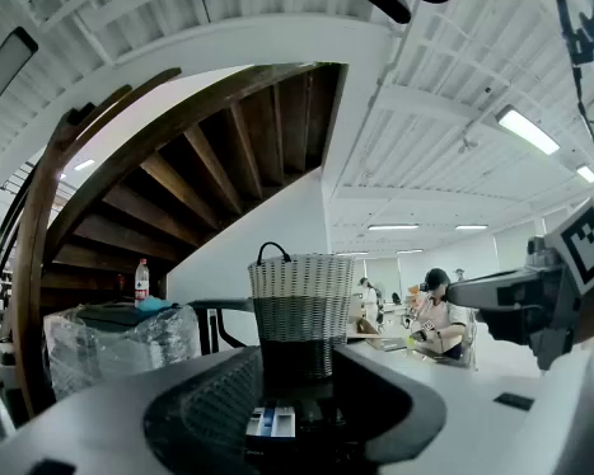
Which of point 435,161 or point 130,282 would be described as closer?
point 130,282

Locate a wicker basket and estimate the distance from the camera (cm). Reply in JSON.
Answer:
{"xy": [302, 299], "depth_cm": 59.7}

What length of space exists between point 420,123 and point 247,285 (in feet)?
8.229

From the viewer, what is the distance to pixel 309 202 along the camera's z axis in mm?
2218

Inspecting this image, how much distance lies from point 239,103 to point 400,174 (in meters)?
2.466

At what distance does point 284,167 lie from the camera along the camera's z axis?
2.097 m

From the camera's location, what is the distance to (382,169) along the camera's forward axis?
99.52 inches

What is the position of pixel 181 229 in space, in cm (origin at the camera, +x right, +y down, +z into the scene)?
(-109.6, -8.9, 165.4)

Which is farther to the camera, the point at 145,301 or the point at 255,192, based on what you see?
the point at 255,192

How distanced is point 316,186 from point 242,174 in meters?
0.967

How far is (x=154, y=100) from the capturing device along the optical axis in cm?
86.7

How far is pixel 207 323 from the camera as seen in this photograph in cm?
129.5

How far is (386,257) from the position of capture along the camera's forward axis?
4.951 metres

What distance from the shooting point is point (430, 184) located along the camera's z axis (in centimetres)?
287.5

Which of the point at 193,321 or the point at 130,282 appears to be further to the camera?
the point at 130,282

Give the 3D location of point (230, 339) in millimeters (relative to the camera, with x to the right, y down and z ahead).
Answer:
(-505, 778, 1295)

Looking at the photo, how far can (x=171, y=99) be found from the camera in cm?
87.5

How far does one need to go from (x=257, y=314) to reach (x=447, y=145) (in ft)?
9.069
